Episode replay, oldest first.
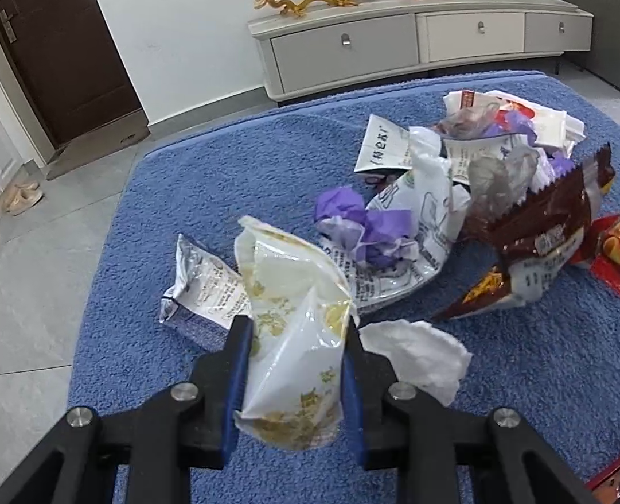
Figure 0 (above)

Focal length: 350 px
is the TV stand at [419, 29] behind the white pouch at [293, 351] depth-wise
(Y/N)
Y
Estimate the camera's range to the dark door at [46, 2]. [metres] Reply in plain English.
Close to 1.231 m.
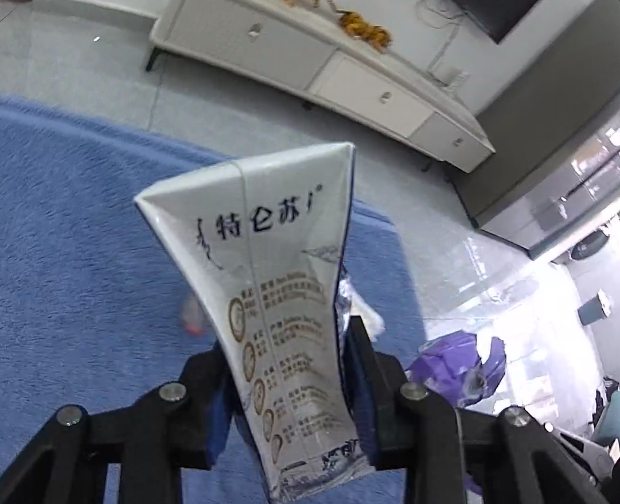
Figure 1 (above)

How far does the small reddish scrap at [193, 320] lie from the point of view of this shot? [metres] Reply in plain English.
Maybe 0.269 m.
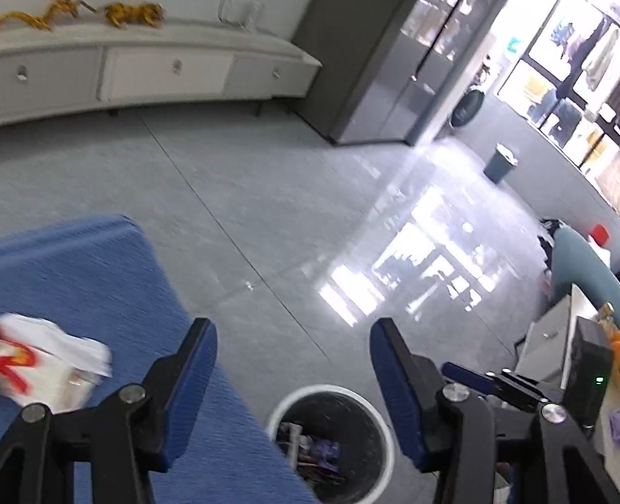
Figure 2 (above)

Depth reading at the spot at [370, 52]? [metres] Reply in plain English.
About 1.535 m.
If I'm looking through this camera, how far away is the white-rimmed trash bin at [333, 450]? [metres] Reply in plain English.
It's roughly 0.668 m from the lens.
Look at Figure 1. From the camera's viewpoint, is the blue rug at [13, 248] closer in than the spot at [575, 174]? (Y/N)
Y
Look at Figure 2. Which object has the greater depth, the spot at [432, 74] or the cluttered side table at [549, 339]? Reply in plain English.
The farther one is the spot at [432, 74].
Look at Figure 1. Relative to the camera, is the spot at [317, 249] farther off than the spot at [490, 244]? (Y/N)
N
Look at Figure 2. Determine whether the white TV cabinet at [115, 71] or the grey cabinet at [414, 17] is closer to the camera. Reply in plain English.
It's the white TV cabinet.
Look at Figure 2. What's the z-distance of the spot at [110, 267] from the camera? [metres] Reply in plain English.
Around 0.365 m.
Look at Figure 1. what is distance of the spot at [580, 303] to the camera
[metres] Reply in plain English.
2.857 m, roughly.
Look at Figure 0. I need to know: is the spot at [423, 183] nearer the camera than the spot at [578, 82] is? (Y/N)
Y
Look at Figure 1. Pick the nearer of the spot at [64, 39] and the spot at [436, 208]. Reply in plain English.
It's the spot at [64, 39].
